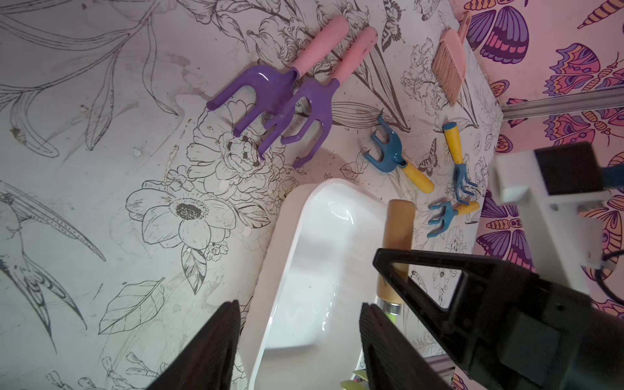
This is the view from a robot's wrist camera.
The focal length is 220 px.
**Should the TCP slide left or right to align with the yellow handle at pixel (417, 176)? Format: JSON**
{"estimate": "right"}

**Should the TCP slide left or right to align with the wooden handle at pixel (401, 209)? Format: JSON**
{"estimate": "right"}

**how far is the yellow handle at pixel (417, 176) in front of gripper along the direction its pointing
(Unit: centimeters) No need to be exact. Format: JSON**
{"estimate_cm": 31}

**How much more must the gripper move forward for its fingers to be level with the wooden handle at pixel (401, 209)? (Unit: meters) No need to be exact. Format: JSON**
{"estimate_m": 0.10}

